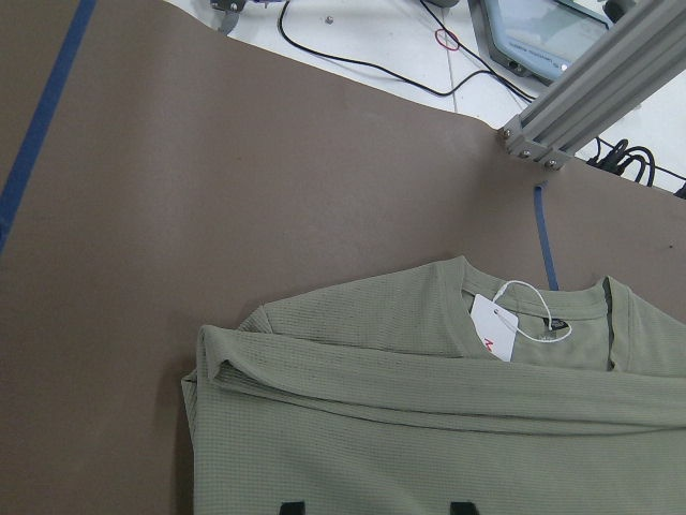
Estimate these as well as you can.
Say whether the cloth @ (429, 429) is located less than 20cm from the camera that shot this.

no

